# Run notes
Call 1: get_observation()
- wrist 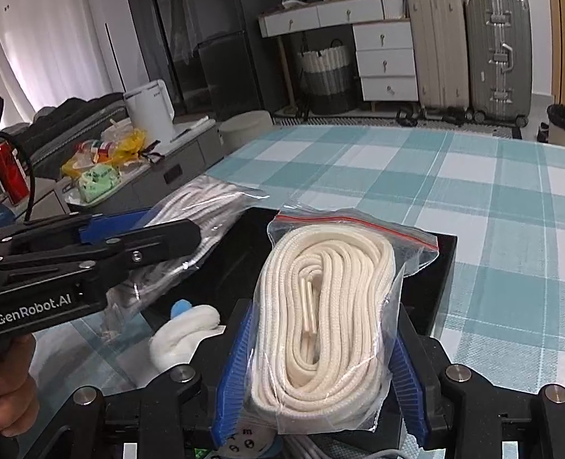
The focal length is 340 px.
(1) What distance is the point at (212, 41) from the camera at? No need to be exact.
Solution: About 86 in.
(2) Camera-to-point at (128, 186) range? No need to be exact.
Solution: About 36 in.
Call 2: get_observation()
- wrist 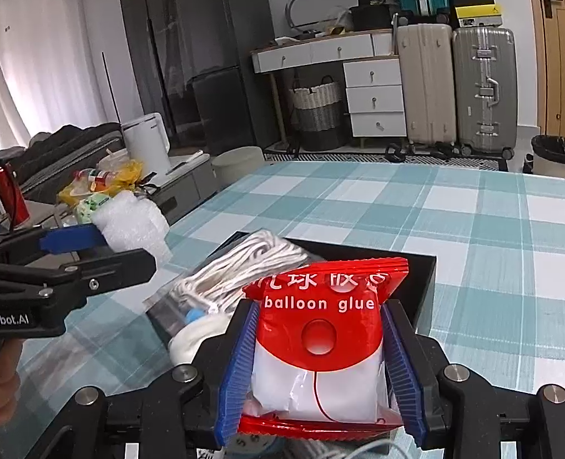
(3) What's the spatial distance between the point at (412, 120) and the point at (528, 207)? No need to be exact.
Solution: About 62 in.
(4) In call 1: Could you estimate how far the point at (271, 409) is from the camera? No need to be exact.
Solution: About 4 in.
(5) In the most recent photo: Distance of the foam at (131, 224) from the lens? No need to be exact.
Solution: About 8 in.
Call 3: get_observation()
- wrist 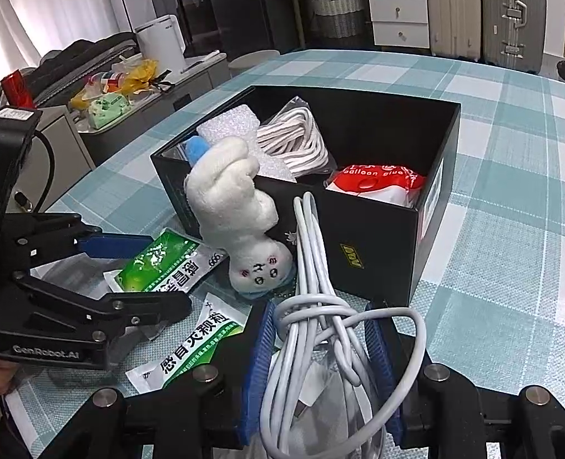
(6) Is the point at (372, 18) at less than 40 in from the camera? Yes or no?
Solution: No.
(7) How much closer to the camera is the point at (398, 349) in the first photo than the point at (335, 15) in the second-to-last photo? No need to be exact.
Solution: 65 in.
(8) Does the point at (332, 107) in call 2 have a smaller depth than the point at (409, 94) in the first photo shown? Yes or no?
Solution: No.
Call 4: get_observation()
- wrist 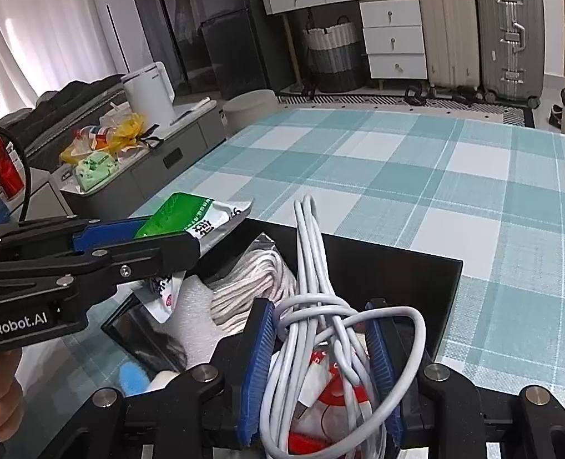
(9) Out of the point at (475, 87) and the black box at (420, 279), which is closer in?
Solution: The black box at (420, 279).
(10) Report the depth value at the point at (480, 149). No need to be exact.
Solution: About 14 in.
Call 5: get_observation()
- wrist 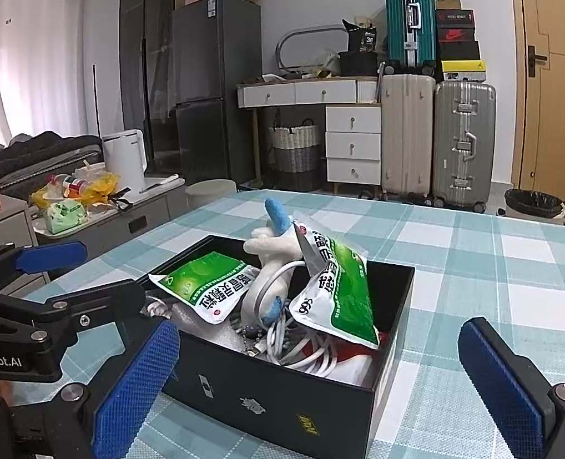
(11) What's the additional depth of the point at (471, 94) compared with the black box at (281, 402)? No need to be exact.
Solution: About 52 in.
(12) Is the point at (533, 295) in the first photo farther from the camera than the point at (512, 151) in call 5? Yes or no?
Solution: No.
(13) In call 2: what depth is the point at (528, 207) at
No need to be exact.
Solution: About 14 in.
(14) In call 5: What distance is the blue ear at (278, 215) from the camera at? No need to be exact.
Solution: About 10 in.
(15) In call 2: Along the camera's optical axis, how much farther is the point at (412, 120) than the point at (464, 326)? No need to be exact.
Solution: About 60 in.
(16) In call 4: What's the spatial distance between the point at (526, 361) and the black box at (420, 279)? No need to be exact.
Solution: About 4 in.
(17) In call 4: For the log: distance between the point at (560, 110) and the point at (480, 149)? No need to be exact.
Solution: About 51 in.
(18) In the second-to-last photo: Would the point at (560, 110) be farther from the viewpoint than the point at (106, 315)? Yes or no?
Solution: Yes.
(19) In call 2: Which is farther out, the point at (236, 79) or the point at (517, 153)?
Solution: The point at (236, 79).
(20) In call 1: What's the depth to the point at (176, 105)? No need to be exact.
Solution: About 113 in.
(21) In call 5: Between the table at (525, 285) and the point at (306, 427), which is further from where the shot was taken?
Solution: The table at (525, 285).
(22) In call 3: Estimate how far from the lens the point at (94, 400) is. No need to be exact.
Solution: About 3 in.
